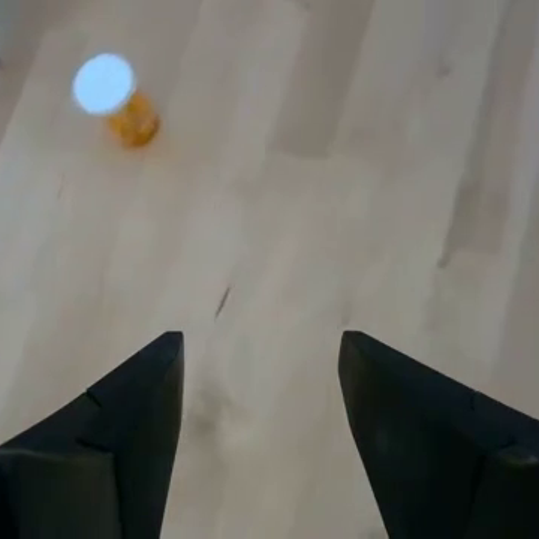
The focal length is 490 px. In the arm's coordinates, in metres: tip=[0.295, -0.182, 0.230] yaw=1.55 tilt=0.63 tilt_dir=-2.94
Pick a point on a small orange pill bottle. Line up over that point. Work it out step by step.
Small orange pill bottle: pixel (110, 98)
Where the gripper would land: (286, 389)
Gap right in the picture ≈ -0.113 m
Gap up in the picture ≈ 0.199 m
Picture right, in the arm's axes = (cos(yaw), sin(yaw)) = (cos(1.55), sin(1.55)) = (0.021, 1.000)
Picture up, in the arm's axes = (-sin(yaw), cos(yaw)) = (-1.000, 0.021)
Move = gap right × picture right + gap up × picture up = -0.113 × (0.021, 1.000) + 0.199 × (-1.000, 0.021) = (-0.201, -0.109) m
Target = tip + move = (0.295, -0.182) + (-0.201, -0.109) = (0.094, -0.291) m
Length of the move = √((-0.201)² + (-0.109)²) = 0.229 m
Already lined up (within 0.02 m)? 0.229 ≥ 0.02, so no
